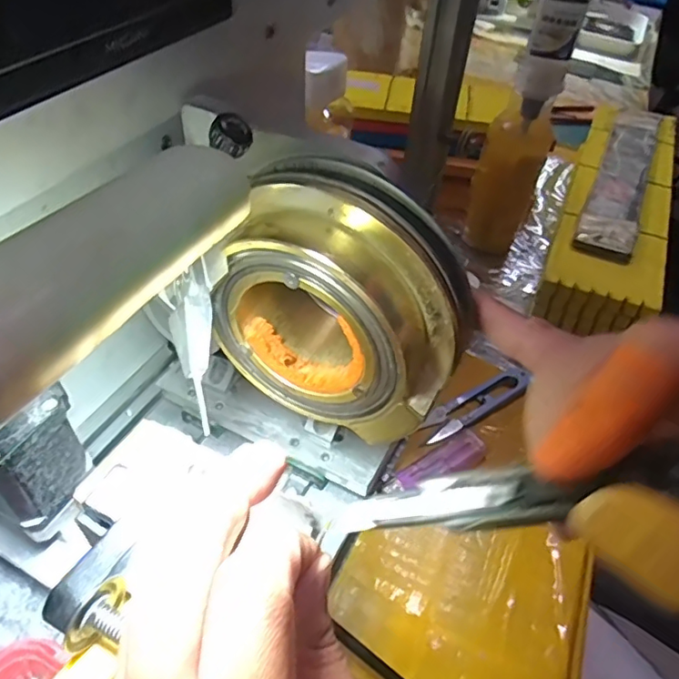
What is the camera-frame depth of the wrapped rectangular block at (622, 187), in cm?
51.3
